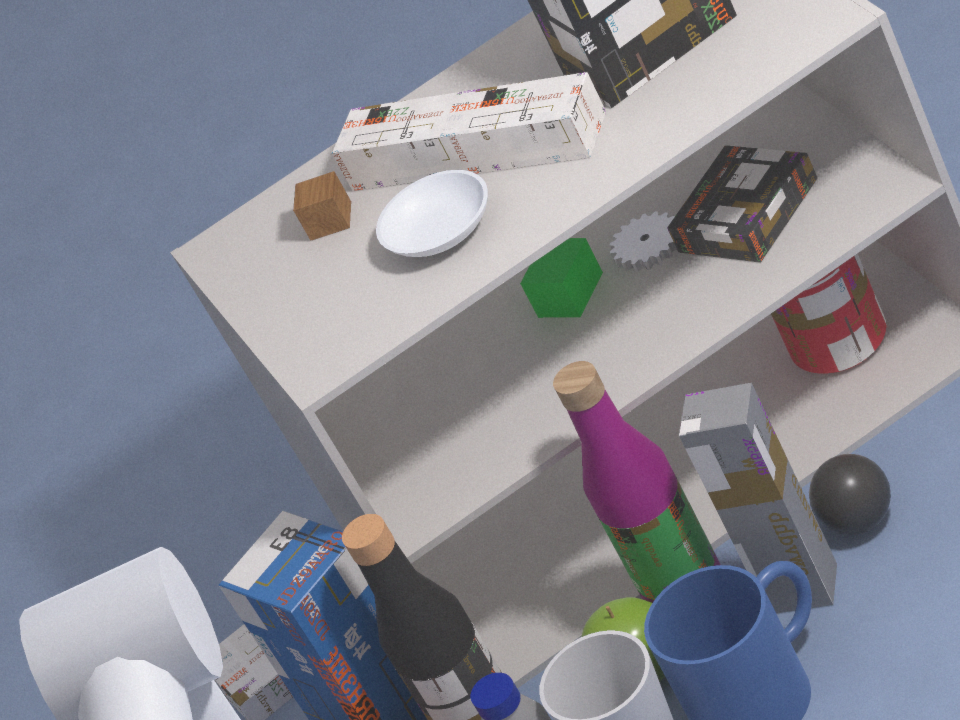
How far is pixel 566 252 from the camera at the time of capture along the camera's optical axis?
2078mm

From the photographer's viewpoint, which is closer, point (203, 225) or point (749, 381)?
point (749, 381)

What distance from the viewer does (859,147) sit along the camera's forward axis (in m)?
2.089

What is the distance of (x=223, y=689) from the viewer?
2144 millimetres

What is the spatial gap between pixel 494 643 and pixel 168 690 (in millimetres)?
613

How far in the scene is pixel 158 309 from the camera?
2.578 metres

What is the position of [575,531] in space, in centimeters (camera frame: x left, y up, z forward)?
(-7.0, -12.6, 214.6)

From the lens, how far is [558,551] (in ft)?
7.013

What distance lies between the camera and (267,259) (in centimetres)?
200.9

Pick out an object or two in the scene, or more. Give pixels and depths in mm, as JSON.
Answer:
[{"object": "gear", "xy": [643, 242], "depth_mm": 2096}, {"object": "block", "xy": [562, 280], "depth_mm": 2057}]

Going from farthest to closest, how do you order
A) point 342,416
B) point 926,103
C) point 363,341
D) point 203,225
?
point 203,225
point 926,103
point 342,416
point 363,341

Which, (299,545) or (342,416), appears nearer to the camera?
(299,545)

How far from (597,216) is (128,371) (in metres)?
0.740

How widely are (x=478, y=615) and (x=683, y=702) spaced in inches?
9.54

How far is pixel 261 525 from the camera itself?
2.305 meters

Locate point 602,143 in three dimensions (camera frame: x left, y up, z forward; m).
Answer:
(-0.082, 0.145, 1.951)

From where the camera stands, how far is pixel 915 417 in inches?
82.67

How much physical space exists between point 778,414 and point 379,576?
0.398 m
